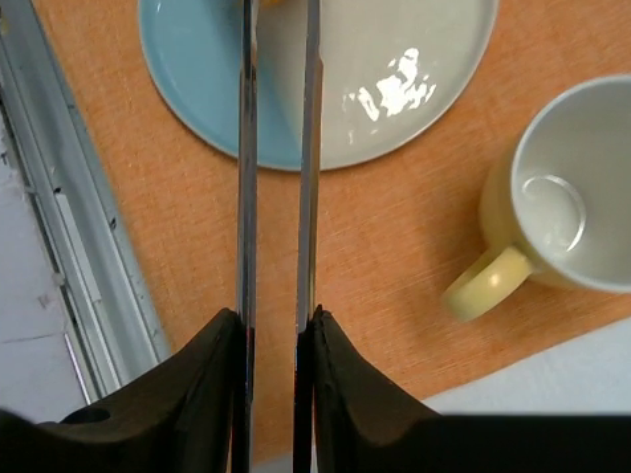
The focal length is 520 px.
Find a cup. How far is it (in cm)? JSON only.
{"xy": [603, 200], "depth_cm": 25.3}
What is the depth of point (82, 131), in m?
0.343
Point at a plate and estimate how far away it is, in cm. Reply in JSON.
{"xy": [408, 4], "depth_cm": 29.6}
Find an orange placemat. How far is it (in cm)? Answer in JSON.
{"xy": [591, 5], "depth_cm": 28.5}
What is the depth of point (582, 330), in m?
0.279
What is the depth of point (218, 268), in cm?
30.7
